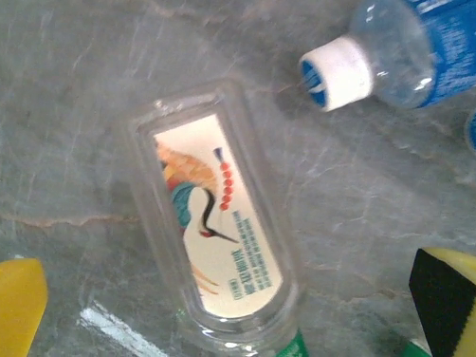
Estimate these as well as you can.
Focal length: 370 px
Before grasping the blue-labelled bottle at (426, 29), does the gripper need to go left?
nope
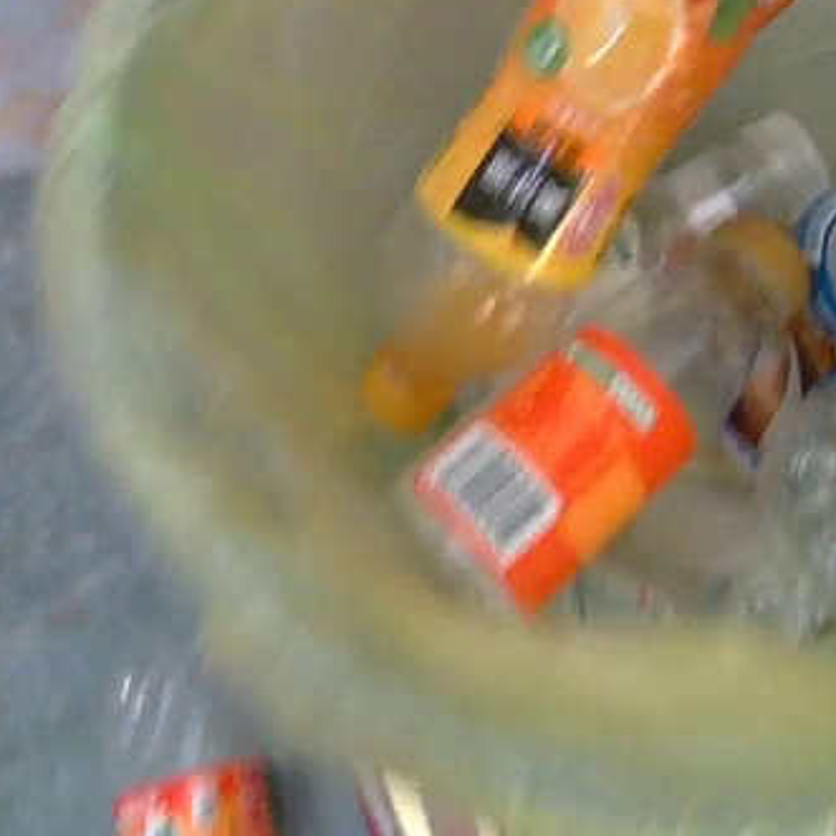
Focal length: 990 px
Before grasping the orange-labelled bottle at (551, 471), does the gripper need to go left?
nope
